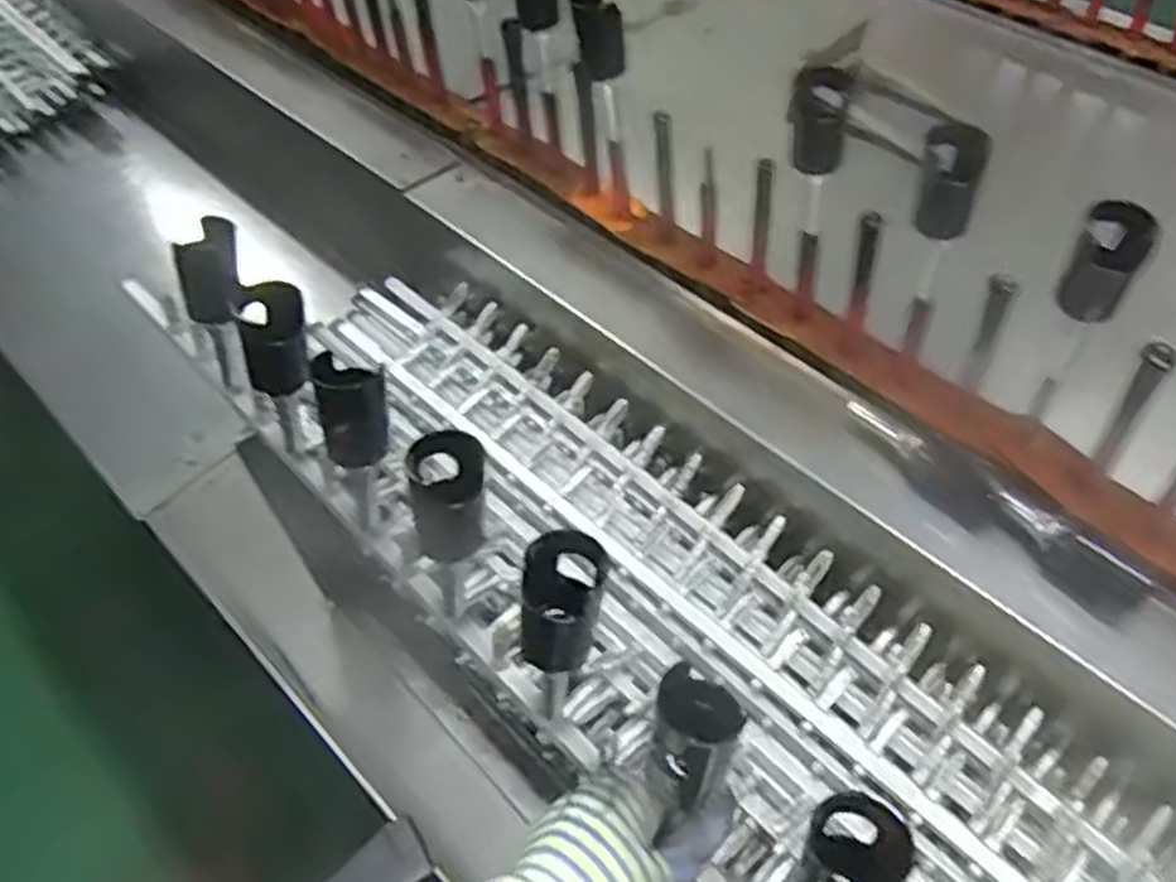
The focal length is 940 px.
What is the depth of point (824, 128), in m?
0.67
